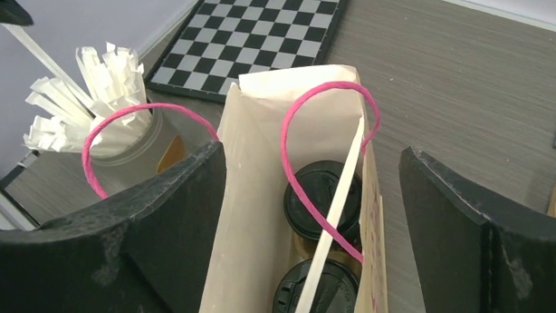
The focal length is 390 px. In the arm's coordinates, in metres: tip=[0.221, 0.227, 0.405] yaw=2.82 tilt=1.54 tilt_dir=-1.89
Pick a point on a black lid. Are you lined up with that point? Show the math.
Black lid: at (333, 288)
Going straight down, the gripper lands: below the image
Error right in the image ≈ -0.028 m
Error up in the image ≈ 0.011 m
Image right, in the arm's axes = (cos(yaw), sin(yaw)) = (cos(2.82), sin(2.82)) = (-0.949, 0.316)
Image up, in the arm's axes = (-sin(yaw), cos(yaw)) = (-0.316, -0.949)
Move = error right * image right + error up * image up = -0.028 * (-0.949, 0.316) + 0.011 * (-0.316, -0.949) = (0.023, -0.019) m
New position = tip + move = (0.221, 0.227) + (0.023, -0.019) = (0.244, 0.208) m
Distance to move = sqrt(0.023^2 + (-0.019)^2) = 0.030 m
Lined up (within 0.02 m)? 0.030 >= 0.02, so no
